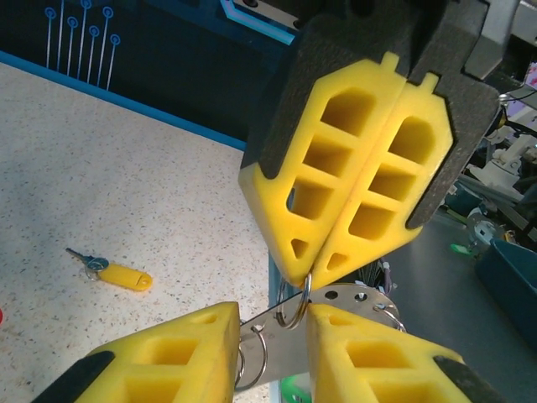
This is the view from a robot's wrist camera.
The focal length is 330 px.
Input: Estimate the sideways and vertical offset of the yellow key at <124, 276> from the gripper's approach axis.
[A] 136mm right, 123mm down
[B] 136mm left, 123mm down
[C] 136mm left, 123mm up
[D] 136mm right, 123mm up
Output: B
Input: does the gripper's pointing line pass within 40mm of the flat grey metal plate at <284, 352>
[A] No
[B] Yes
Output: B
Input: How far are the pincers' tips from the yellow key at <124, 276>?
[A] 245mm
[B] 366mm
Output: A
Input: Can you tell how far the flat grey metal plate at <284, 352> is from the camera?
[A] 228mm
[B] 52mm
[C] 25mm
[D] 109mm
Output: D
